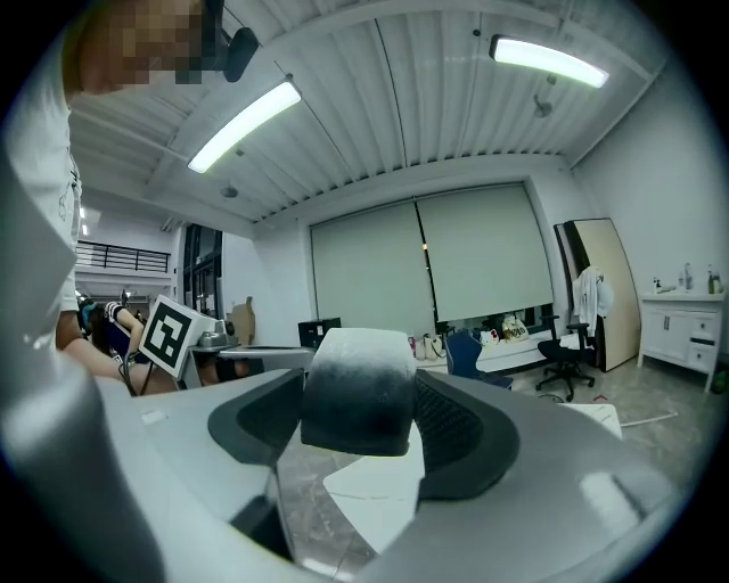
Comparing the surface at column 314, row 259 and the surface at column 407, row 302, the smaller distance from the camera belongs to the surface at column 407, row 302.
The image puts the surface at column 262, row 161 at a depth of 1.62 meters.
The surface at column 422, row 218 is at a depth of 2.37 meters.
